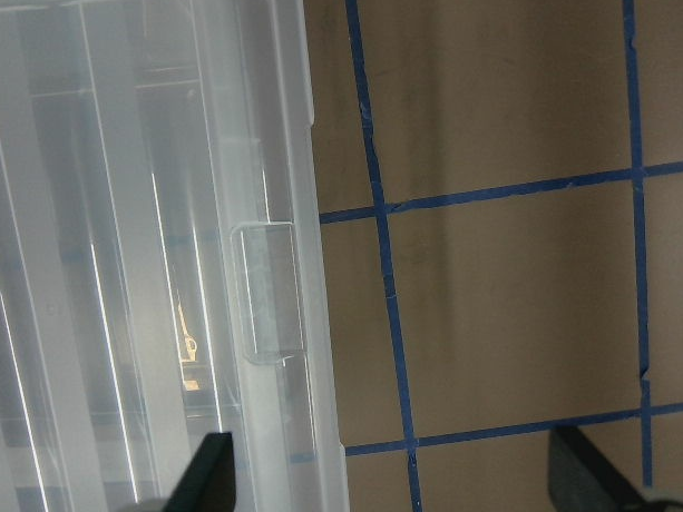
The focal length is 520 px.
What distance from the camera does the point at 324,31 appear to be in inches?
17.66

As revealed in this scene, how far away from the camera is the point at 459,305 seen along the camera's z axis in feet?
1.62

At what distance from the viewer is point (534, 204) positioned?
474 mm

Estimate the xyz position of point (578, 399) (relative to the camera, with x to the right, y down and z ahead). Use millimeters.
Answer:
(235, 142, 510)

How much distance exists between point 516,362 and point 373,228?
0.631 ft

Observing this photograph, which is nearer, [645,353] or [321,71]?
[321,71]

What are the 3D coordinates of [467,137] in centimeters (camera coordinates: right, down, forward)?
(11.3, -10.7, 46.4)

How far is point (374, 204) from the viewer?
18.75 inches

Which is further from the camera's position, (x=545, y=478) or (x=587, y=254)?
(x=545, y=478)

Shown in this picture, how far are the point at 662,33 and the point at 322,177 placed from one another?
323 mm

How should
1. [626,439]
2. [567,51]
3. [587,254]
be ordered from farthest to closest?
1. [626,439]
2. [587,254]
3. [567,51]

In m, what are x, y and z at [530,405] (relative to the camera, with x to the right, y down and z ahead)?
(0.188, 0.149, 0.512)

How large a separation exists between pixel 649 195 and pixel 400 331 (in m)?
0.26

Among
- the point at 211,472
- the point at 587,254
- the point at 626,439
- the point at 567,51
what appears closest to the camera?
the point at 211,472

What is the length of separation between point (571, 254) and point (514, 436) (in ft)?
0.63

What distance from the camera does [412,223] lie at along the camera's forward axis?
1.572 ft

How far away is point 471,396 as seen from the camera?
0.51m

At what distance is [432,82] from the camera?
455 mm

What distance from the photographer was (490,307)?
0.49 m

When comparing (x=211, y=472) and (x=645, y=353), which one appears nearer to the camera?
(x=211, y=472)

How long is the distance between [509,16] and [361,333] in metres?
0.31

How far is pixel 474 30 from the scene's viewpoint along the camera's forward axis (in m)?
0.45

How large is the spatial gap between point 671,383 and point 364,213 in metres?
0.35
